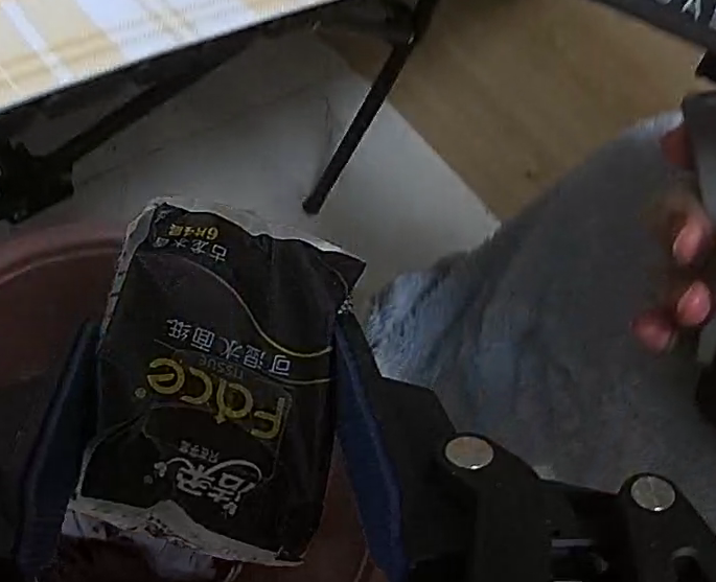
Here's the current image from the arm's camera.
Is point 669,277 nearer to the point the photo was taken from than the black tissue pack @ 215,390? No.
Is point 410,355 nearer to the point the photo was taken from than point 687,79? Yes.
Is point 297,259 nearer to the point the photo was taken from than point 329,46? Yes.
